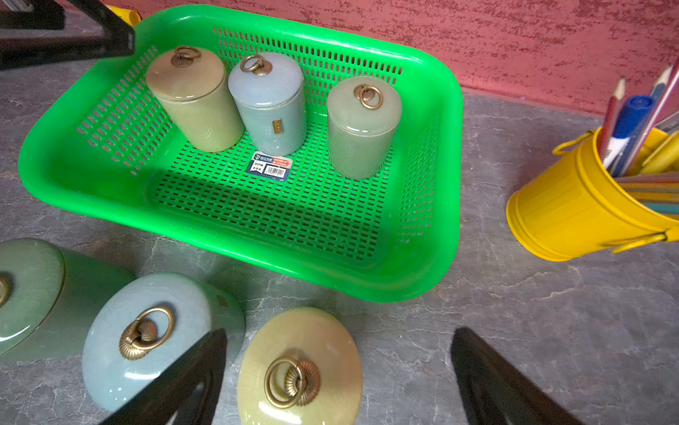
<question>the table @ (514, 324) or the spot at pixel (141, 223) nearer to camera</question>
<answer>spot at pixel (141, 223)</answer>
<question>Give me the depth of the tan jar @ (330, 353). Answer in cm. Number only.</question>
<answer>15.3</answer>
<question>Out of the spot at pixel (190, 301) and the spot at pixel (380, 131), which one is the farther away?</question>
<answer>spot at pixel (380, 131)</answer>
